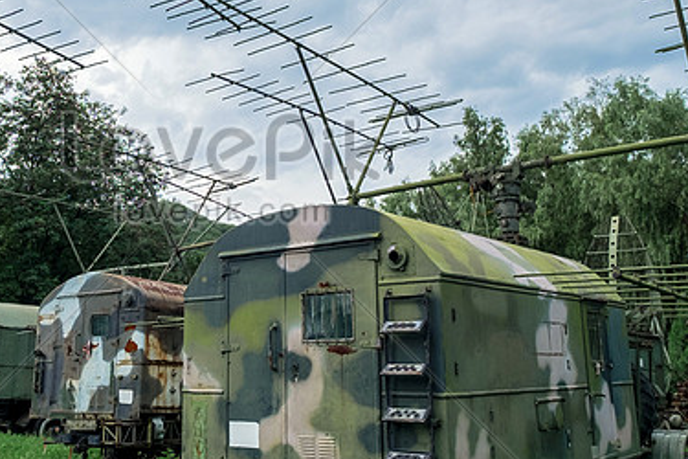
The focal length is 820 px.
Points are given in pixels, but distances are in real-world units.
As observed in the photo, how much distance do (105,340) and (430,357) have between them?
9.66m

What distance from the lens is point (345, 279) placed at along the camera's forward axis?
6.95m

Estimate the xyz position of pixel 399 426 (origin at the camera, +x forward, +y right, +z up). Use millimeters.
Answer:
(6485, 384, -1487)

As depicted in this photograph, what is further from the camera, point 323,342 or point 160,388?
point 160,388

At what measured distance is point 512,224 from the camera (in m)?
11.1

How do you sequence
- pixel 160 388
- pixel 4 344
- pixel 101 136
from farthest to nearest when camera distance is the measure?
pixel 101 136, pixel 4 344, pixel 160 388

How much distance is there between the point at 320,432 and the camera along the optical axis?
22.6 ft

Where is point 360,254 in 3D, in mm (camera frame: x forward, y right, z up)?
(6893, 111, -197)

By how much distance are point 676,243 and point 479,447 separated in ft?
64.2

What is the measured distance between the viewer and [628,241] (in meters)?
19.8

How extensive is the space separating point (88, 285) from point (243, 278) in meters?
8.67

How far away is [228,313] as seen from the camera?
7.65 metres

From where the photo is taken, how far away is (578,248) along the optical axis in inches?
1036

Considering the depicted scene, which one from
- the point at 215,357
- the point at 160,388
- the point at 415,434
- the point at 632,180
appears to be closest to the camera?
the point at 415,434

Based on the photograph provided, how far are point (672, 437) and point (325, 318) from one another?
6.04m

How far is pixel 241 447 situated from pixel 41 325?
996 cm

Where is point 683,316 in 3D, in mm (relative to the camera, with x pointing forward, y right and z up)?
(9983, 3741, -947)

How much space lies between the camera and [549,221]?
2623 cm

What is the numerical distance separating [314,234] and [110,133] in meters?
28.2

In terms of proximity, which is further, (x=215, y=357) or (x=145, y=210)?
(x=145, y=210)

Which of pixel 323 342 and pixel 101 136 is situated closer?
pixel 323 342

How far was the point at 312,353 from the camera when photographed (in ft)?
23.1

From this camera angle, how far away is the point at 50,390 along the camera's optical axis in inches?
612
